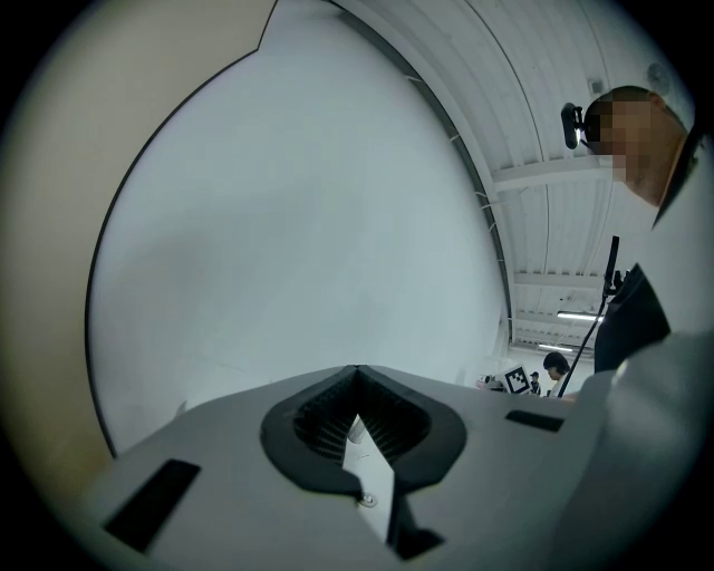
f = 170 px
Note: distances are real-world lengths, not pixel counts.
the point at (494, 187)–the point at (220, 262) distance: 77.4 in
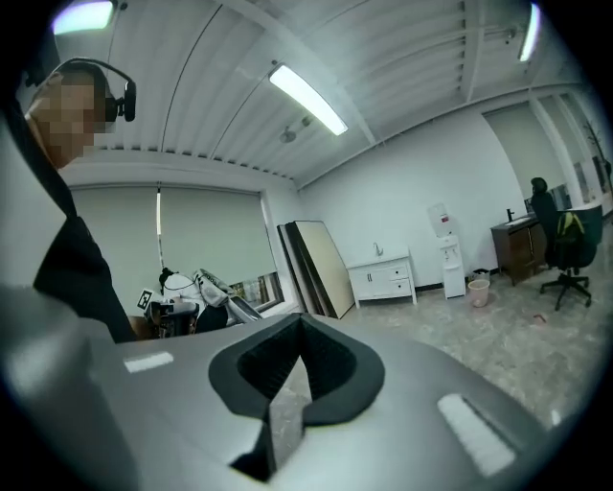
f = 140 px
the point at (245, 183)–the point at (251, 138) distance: 33.2 in
